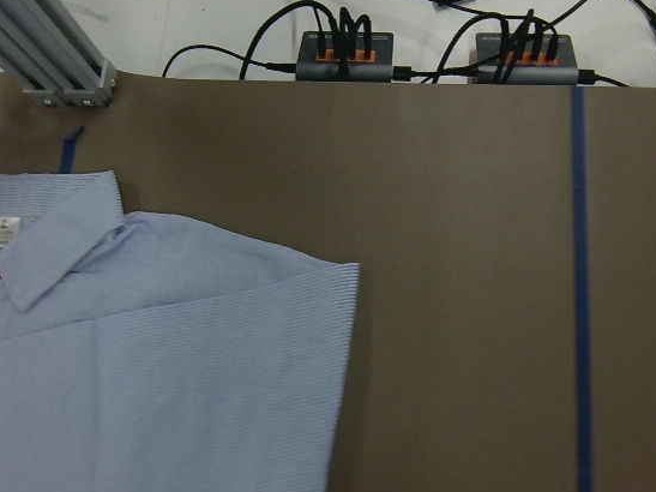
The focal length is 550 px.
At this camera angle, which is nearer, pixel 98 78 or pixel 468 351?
pixel 468 351

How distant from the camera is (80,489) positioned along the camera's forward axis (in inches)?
15.05

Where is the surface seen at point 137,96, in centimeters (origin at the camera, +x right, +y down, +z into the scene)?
(-15.6, -12.3, 45.9)

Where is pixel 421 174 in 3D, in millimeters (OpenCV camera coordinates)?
(72, -55, 423)

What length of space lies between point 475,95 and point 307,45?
196 millimetres

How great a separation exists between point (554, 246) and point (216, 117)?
280mm

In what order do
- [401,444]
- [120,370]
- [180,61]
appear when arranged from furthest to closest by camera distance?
[180,61], [120,370], [401,444]

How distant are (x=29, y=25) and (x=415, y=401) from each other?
1.165ft

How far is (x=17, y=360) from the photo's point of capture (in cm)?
41.0

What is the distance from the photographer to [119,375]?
1.315 ft

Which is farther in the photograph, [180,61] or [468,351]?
[180,61]

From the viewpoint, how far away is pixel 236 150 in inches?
17.36

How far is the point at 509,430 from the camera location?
36.9 cm

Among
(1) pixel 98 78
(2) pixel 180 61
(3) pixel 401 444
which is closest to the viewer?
(3) pixel 401 444

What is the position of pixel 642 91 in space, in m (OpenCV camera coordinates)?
(0.246, -0.121, 0.425)

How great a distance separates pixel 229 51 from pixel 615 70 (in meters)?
0.39

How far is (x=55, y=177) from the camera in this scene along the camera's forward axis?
0.45 metres

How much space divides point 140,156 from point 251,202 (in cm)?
9.9

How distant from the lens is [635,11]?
559 mm

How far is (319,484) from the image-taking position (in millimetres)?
359

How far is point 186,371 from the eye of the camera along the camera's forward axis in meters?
0.40

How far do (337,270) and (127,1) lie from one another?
429mm

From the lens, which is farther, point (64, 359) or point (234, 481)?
point (64, 359)
